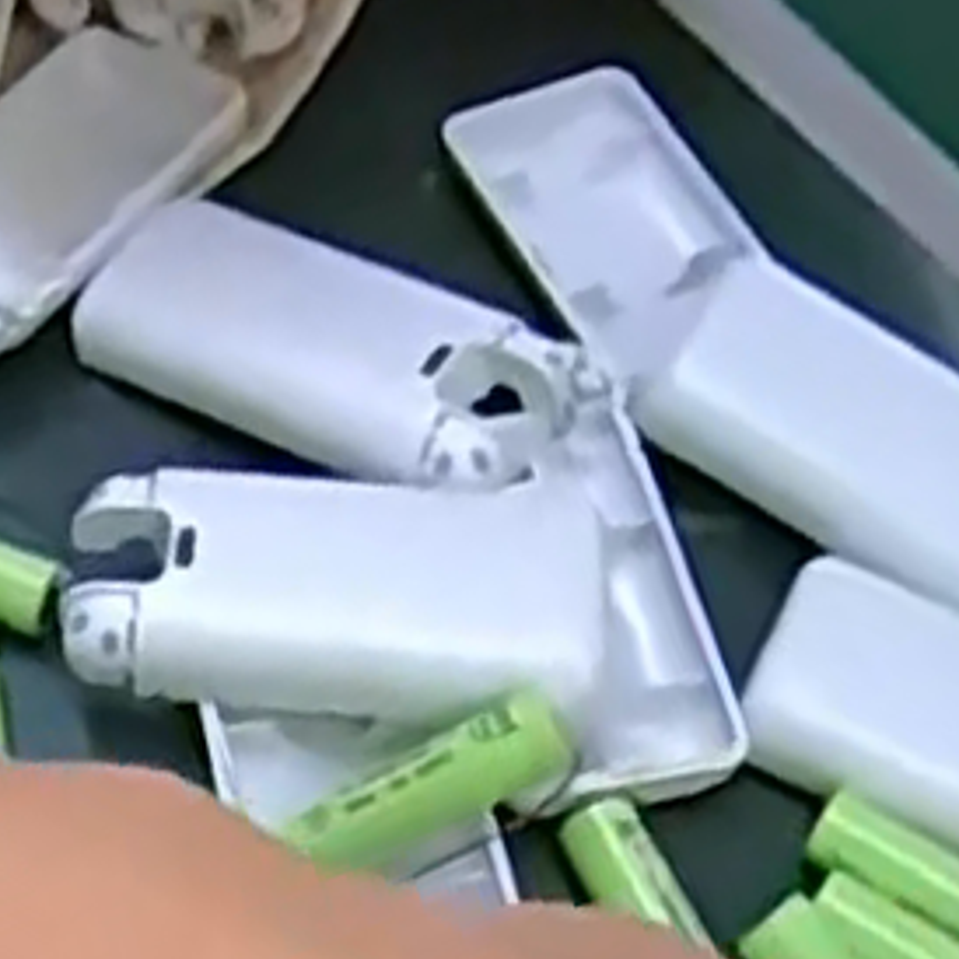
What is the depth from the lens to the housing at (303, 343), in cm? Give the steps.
Edge pixels: (100, 268), (550, 446)
Actual span across the view ≈ 9.4 cm
Span in pixels = sqrt((550 - 100)^2 + (446 - 268)^2) = 484 px
Focal length ≈ 2180 px
Distance = focal length * actual span / span in pixels = 2180 * 9.4 / 484 = 42.3 cm
